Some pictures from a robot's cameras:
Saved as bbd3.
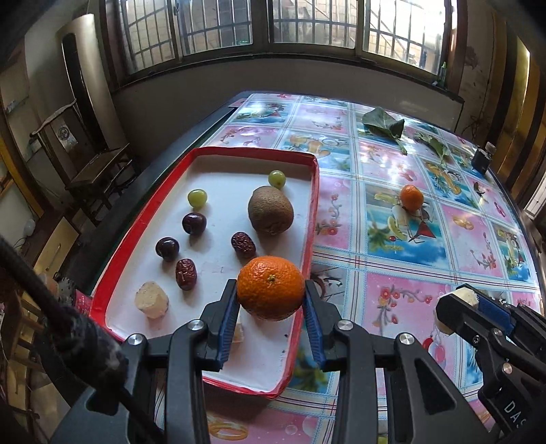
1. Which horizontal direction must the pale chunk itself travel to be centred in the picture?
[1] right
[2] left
[1]
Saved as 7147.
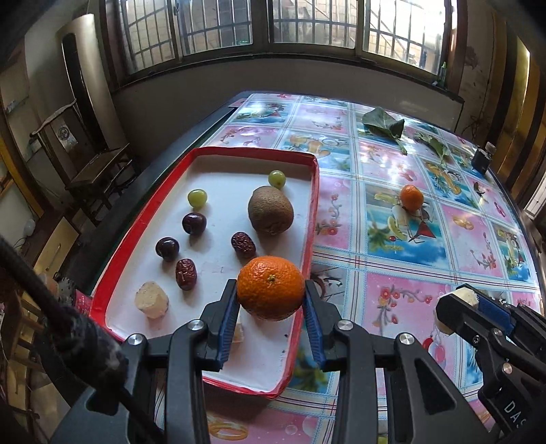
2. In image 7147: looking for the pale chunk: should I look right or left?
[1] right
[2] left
[2]
